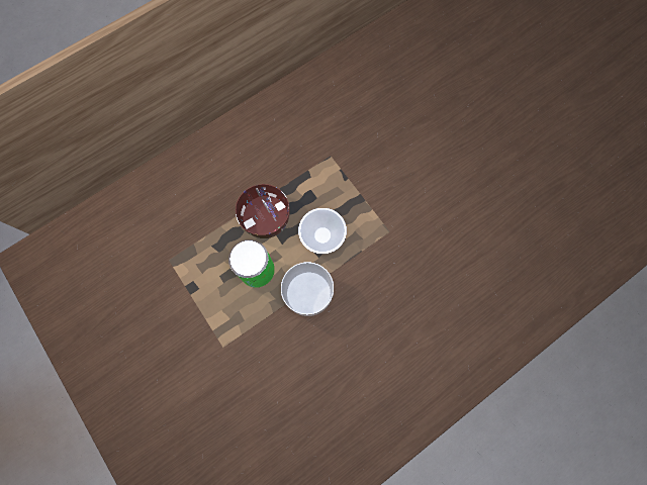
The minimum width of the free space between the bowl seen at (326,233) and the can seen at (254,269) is 7 cm.
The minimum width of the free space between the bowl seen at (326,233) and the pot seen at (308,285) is 3 cm.
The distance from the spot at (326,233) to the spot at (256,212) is 16 cm.
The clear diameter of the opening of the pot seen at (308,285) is 10 cm.
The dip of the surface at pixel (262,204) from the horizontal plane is 0 degrees.
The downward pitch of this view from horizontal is 74 degrees.
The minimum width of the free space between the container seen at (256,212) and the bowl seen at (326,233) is 3 cm.
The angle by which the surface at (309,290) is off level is 0 degrees.
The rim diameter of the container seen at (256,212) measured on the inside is 11 cm.
